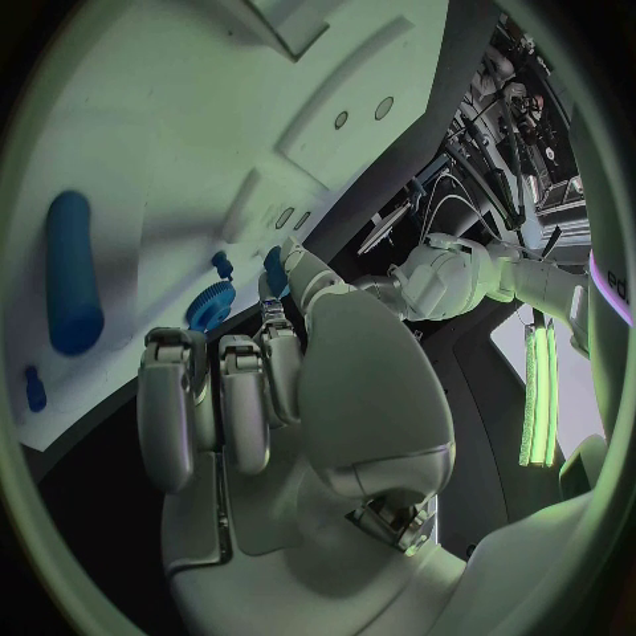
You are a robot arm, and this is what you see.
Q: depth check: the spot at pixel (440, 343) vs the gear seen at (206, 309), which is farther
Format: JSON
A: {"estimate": "spot at pixel (440, 343)"}
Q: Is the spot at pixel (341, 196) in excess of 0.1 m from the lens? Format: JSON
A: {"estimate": true}
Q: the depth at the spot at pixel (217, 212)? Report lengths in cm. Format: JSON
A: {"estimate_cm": 10.3}
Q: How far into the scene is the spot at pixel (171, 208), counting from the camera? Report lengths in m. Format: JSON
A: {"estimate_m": 0.071}
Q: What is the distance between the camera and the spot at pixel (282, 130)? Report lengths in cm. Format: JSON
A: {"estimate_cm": 8.6}
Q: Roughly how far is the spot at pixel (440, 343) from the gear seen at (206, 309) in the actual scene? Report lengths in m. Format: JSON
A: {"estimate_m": 2.935}
